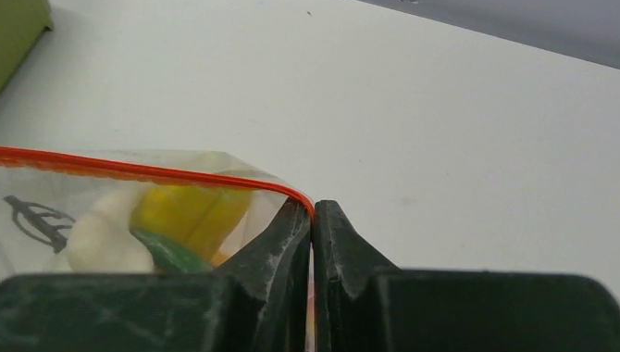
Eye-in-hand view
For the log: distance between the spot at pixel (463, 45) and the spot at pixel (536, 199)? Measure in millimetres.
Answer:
272 mm.
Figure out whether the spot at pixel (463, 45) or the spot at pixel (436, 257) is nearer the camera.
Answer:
The spot at pixel (436, 257).
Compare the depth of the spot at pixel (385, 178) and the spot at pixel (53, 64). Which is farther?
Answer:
The spot at pixel (53, 64).
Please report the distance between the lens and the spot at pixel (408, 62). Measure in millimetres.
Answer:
571 mm.
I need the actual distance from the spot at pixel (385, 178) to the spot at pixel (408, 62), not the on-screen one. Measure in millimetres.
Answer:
211 mm.
